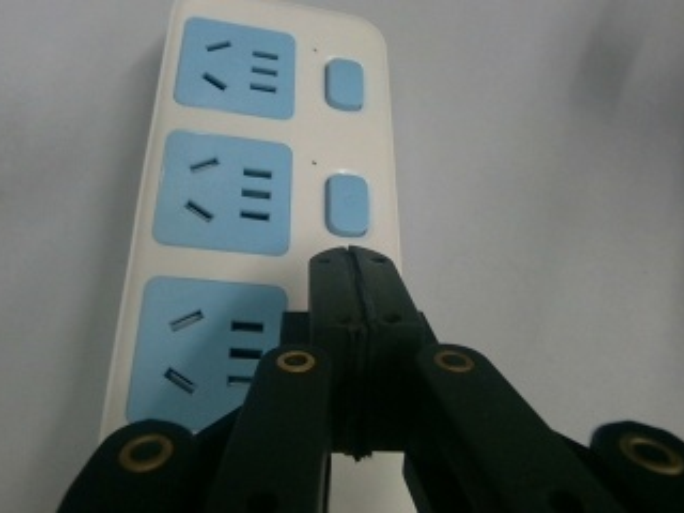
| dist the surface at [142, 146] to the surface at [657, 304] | 195mm |
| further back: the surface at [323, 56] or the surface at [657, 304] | the surface at [657, 304] |
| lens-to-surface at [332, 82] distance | 140mm |
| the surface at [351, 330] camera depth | 77mm |
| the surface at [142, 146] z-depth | 148mm |
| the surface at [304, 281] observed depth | 116mm |
